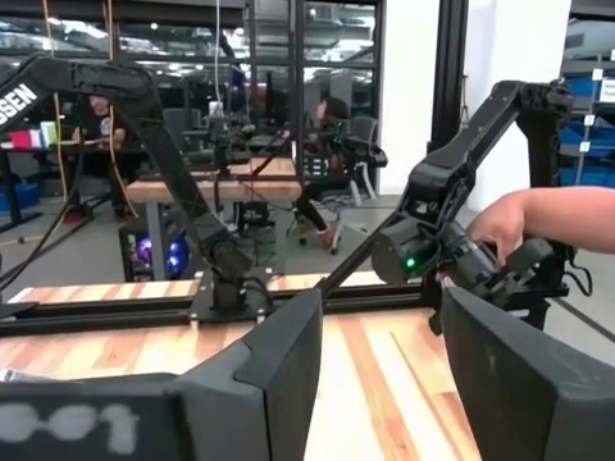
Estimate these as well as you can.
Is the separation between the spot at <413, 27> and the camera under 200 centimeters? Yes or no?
no

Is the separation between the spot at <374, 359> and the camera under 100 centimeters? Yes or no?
yes

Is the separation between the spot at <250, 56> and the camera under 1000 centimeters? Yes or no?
yes

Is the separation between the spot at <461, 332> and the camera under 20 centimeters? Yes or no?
yes

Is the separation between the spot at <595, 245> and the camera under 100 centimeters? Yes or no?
yes

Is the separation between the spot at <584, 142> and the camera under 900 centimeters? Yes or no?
yes

